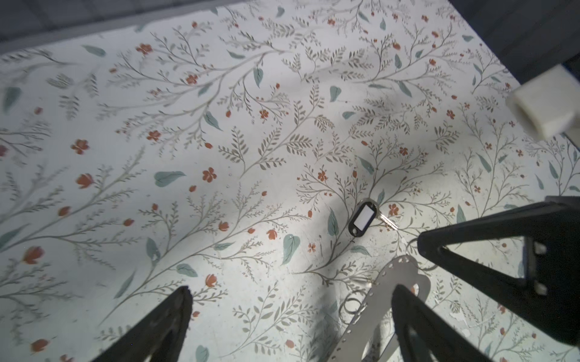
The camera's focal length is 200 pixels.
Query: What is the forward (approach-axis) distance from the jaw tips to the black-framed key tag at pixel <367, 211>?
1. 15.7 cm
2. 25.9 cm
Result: 1
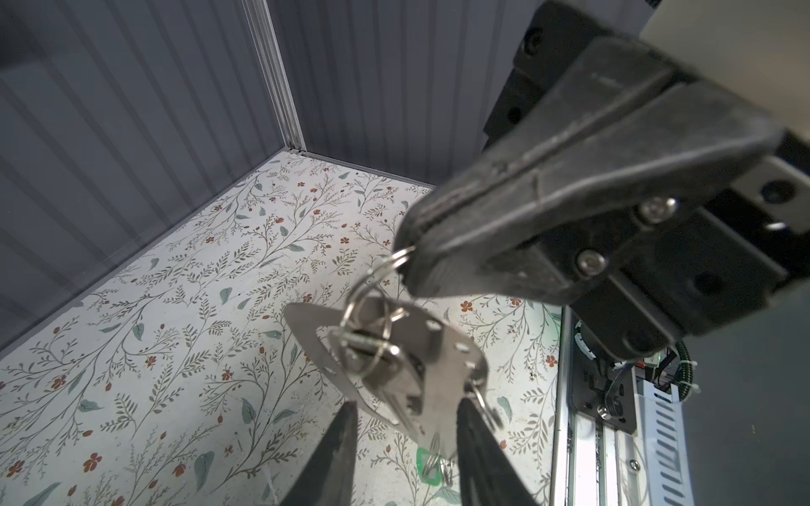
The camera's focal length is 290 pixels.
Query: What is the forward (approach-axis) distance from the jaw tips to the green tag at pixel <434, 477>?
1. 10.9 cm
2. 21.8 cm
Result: 1
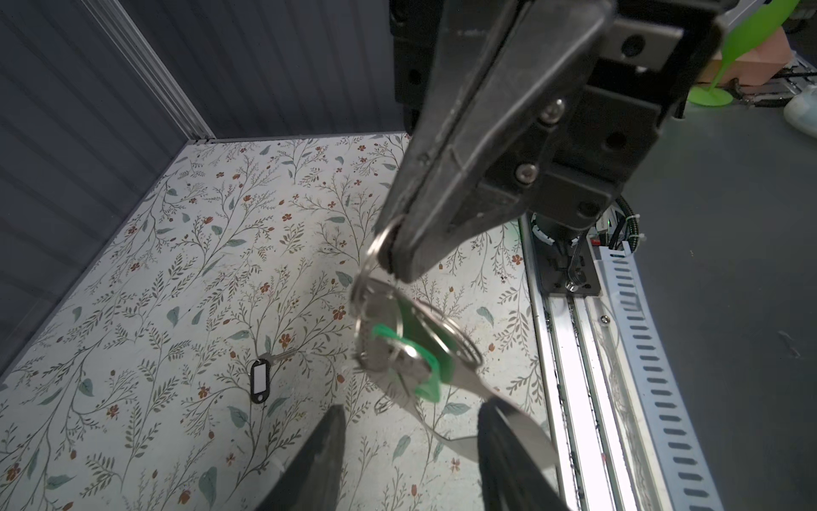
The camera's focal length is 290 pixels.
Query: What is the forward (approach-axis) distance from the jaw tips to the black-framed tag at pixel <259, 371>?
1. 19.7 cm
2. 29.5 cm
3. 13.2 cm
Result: 1
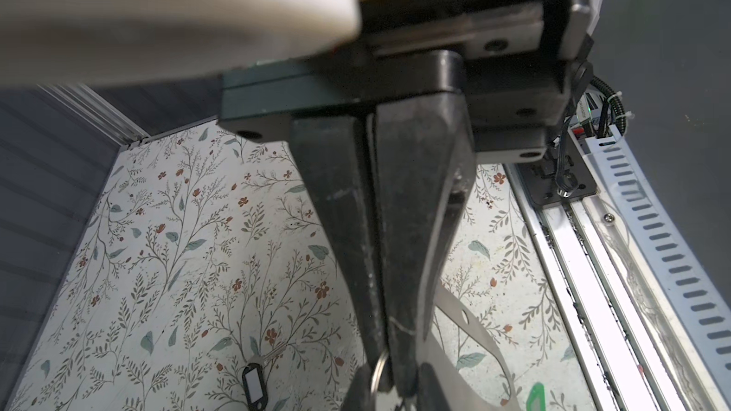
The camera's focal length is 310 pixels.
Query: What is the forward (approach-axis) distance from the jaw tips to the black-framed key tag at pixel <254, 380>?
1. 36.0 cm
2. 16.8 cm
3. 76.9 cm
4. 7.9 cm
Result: 2
